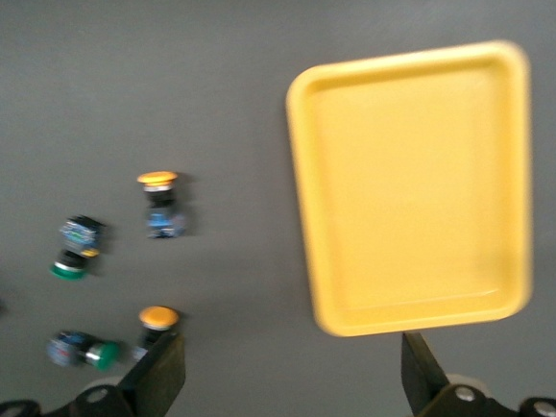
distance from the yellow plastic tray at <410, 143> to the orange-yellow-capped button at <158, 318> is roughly 15.5 in
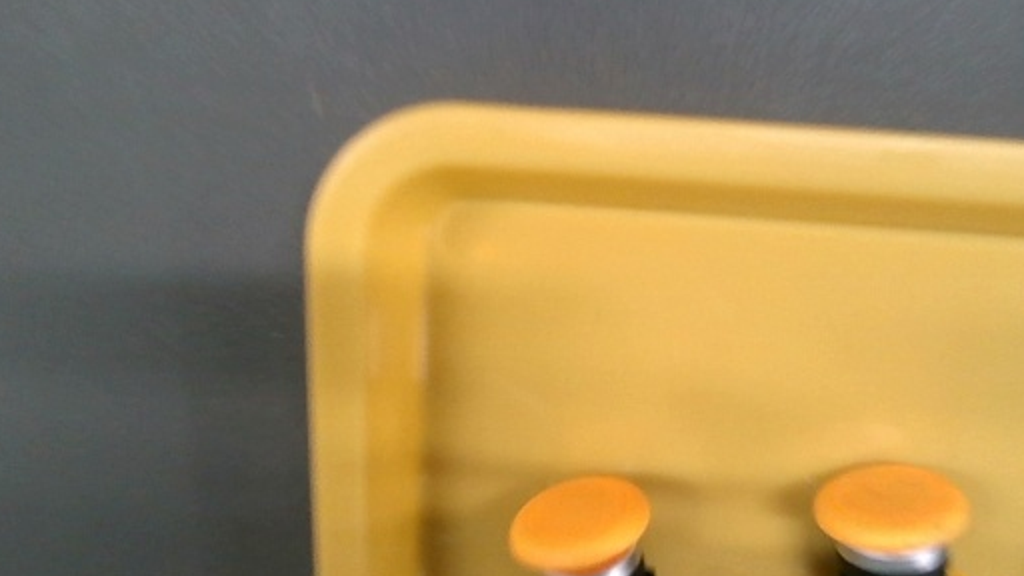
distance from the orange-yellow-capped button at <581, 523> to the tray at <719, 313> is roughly 2.8 in
